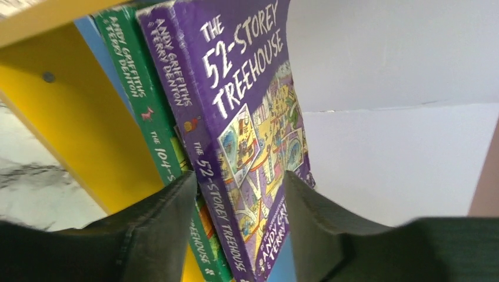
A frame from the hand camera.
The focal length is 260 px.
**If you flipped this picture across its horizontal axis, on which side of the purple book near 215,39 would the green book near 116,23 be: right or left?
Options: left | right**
left

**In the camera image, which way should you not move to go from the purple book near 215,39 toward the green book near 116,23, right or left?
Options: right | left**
right

